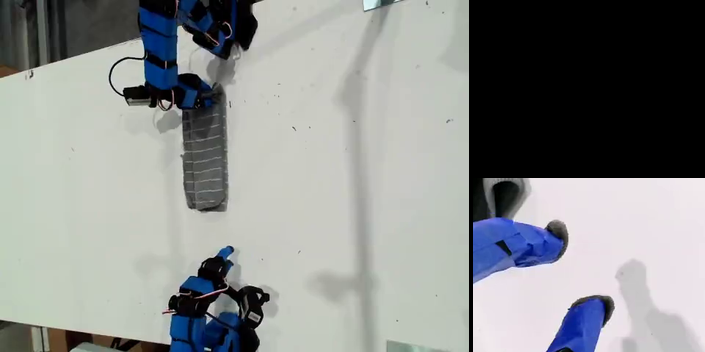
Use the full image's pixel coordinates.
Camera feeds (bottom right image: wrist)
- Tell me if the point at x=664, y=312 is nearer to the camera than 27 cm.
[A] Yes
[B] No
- [A]
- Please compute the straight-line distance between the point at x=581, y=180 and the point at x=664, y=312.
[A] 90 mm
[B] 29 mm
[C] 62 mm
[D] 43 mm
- [A]
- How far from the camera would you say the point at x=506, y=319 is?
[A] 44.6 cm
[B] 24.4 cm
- [B]
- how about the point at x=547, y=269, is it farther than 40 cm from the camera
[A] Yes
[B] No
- [B]
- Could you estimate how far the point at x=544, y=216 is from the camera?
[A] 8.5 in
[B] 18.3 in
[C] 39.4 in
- [A]
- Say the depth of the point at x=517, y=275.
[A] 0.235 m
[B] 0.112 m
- [A]
